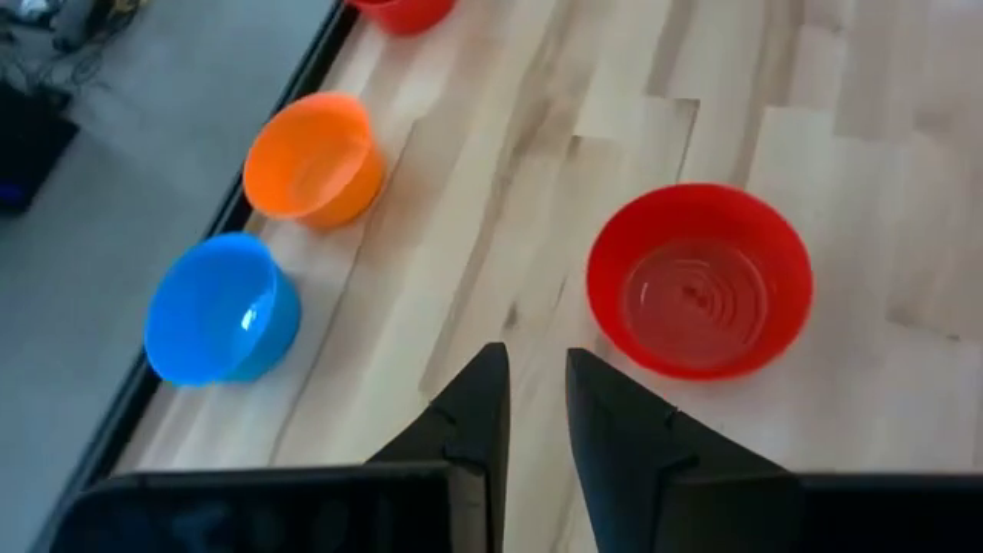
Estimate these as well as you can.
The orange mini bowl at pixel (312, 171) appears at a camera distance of 17.7 inches.
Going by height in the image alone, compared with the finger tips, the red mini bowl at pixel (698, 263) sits higher.
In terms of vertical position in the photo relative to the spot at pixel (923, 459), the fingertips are further up.
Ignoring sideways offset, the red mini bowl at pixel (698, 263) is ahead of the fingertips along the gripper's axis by 8.3 inches.
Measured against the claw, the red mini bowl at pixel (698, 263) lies right.
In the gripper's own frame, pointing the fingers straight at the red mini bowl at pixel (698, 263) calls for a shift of 4.7 inches right and 1.7 inches down.
